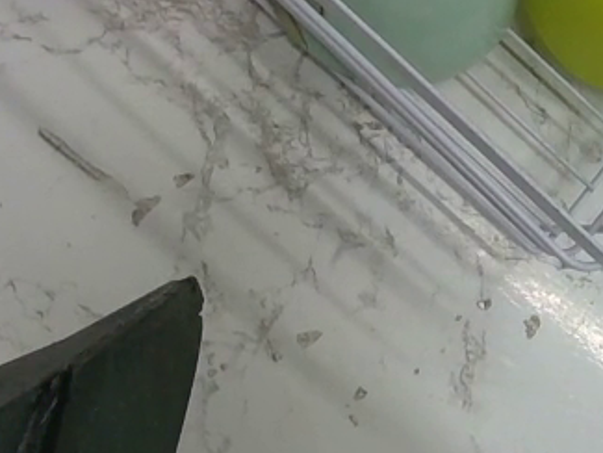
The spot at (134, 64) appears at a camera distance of 344 millimetres.
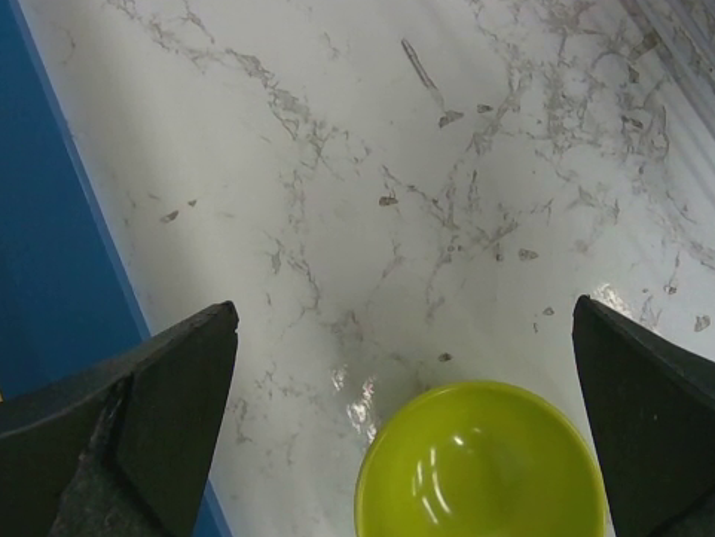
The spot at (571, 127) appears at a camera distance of 328 millimetres.
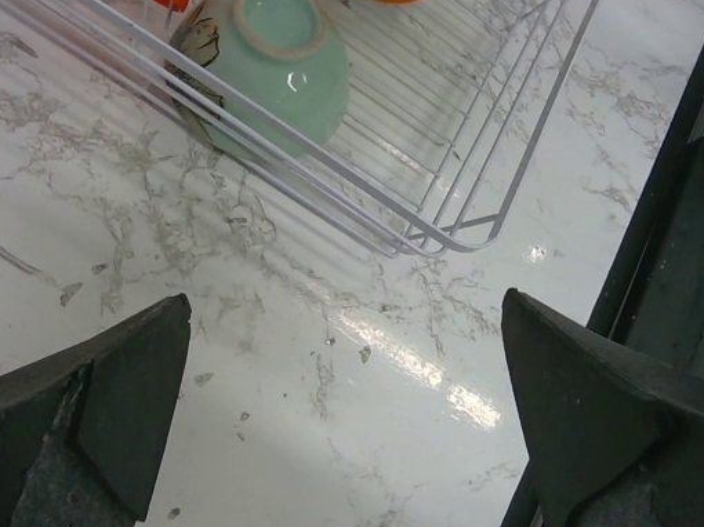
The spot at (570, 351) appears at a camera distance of 102 millimetres.
